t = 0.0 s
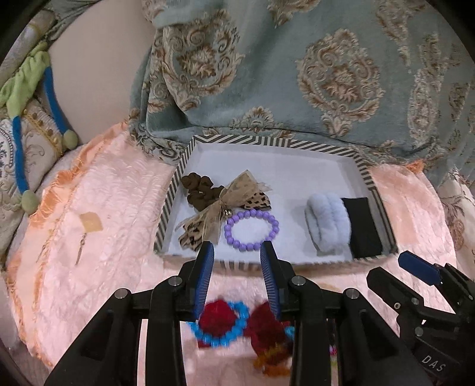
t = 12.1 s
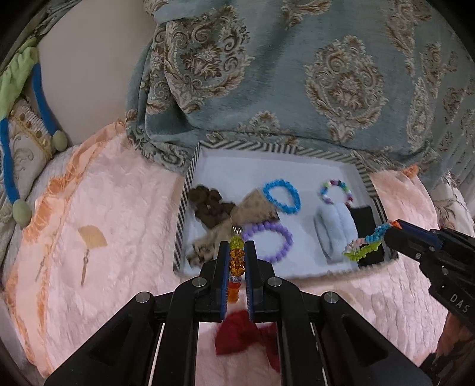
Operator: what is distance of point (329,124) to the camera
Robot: Roughly 319 mm
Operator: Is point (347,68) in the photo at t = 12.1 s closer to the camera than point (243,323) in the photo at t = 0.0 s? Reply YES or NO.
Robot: NO
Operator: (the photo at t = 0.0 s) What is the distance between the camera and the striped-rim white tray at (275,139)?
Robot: Roughly 318 mm
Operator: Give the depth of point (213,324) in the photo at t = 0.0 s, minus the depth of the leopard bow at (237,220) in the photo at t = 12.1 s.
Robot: -79 mm
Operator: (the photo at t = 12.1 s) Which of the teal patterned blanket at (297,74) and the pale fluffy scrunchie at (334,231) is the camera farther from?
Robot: The teal patterned blanket
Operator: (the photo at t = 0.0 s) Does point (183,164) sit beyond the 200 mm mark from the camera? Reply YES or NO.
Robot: YES
